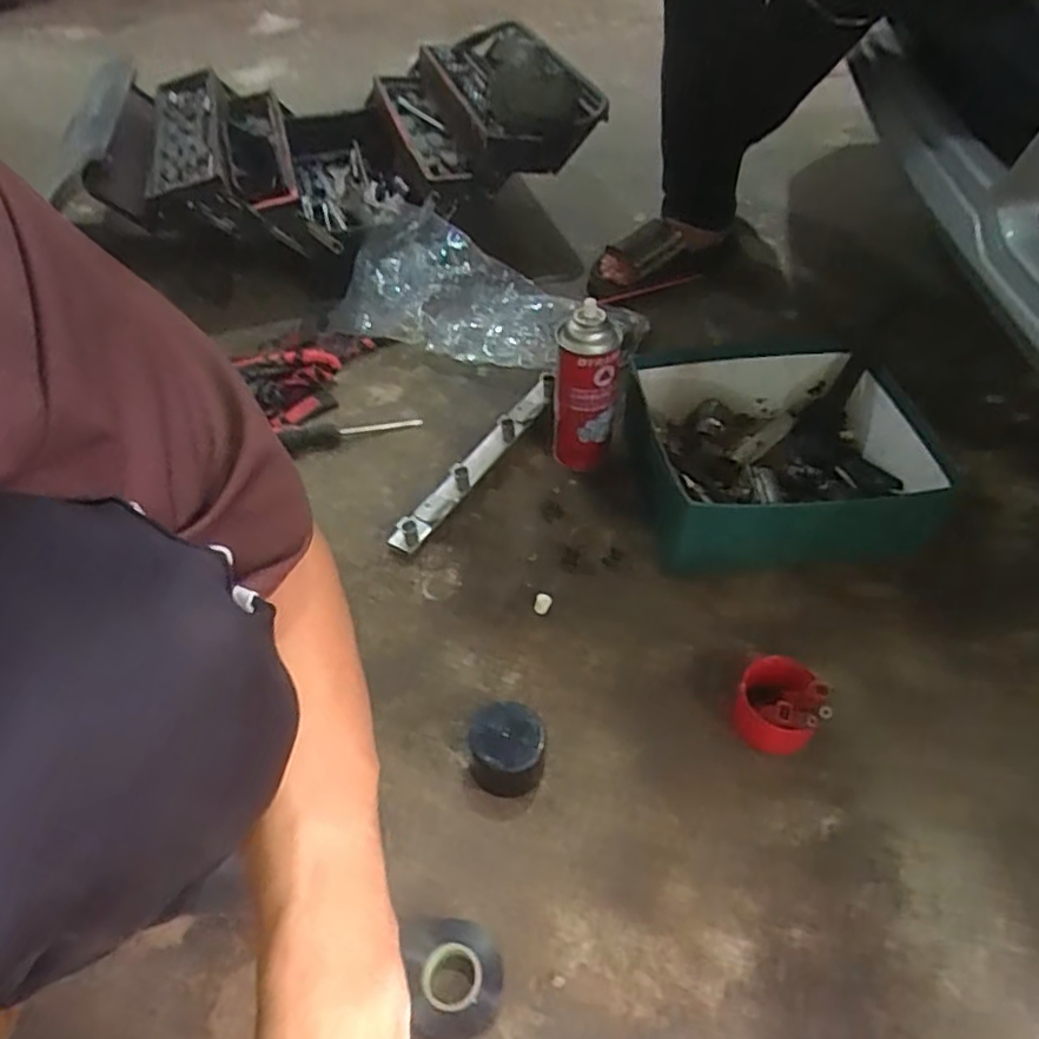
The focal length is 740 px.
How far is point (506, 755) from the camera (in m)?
0.561
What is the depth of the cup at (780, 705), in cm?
60.2
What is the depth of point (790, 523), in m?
0.722
